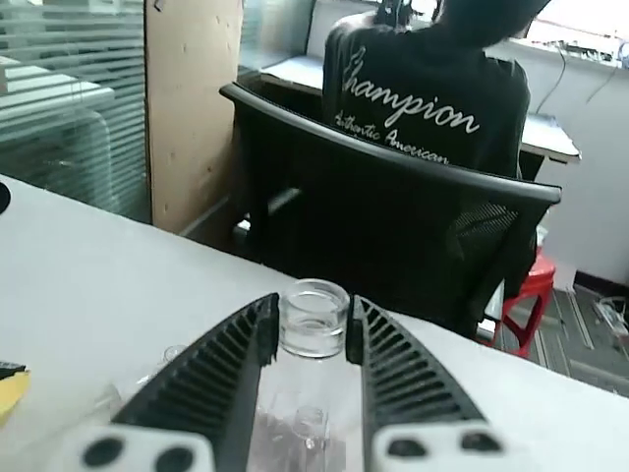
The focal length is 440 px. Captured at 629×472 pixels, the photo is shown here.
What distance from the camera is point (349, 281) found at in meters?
0.73

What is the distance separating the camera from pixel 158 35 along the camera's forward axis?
1.04 metres

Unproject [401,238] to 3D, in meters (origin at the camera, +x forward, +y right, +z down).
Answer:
(0.636, 0.112, 0.003)

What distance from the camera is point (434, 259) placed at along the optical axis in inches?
25.39

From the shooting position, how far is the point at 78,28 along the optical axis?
859mm

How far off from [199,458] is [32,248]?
53.4cm

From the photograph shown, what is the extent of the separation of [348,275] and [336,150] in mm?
235

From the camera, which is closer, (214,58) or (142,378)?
(142,378)

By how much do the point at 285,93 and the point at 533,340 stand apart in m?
1.22

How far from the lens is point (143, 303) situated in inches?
18.62

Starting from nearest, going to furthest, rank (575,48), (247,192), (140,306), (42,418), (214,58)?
(42,418) < (140,306) < (247,192) < (214,58) < (575,48)

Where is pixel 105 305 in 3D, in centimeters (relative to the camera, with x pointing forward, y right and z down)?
(45.9, -22.5, 7.1)

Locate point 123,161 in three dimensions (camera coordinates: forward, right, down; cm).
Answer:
(109.0, -49.0, -18.3)

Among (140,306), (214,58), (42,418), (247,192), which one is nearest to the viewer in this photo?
(42,418)

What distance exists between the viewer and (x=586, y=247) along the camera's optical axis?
1.88 meters

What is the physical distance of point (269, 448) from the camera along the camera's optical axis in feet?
1.19

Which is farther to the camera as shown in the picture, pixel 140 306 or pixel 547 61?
pixel 547 61

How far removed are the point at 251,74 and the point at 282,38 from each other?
24.3 centimetres

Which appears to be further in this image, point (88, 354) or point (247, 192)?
point (247, 192)

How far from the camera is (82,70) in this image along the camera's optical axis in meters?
0.90

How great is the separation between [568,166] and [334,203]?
1.50 m

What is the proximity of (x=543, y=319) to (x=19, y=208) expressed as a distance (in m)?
1.69

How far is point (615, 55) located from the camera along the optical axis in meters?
1.62
